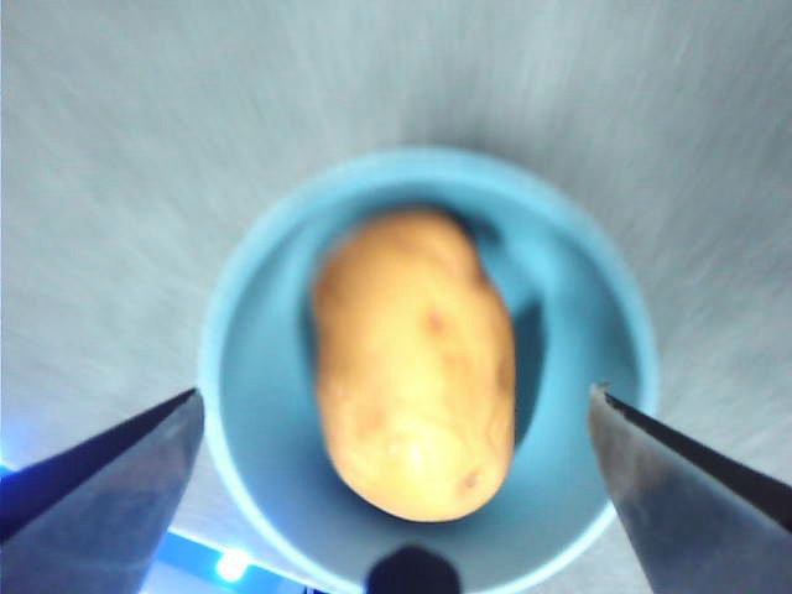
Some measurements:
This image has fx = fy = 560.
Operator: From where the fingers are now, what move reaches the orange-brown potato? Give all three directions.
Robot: right: 0.3 cm, up: 0.4 cm and forward: 1.4 cm
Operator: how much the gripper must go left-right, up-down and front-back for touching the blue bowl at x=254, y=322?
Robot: left: 4.6 cm, up: 0.3 cm and forward: 4.2 cm
